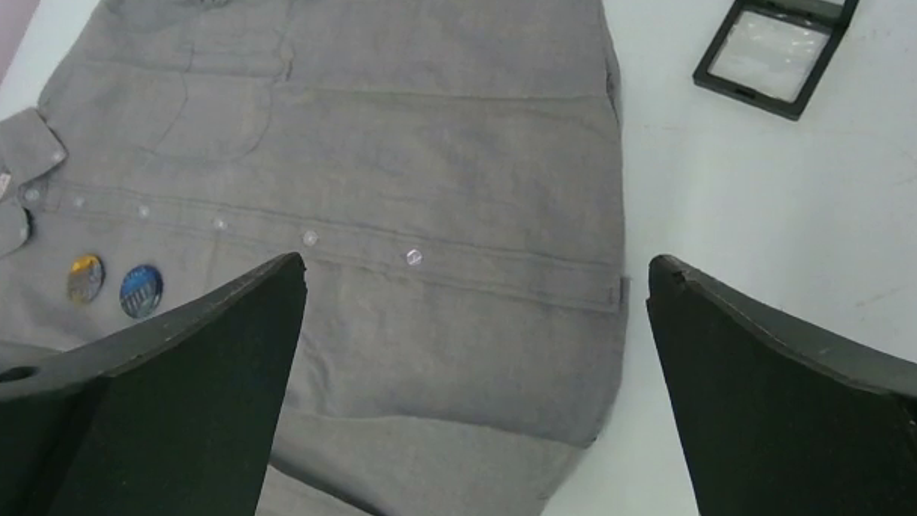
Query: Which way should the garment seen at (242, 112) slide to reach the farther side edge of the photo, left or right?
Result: right
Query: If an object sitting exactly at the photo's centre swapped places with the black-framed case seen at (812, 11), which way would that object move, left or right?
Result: right
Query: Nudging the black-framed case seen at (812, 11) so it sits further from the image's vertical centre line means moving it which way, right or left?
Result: right
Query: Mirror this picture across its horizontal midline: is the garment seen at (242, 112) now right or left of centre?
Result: left
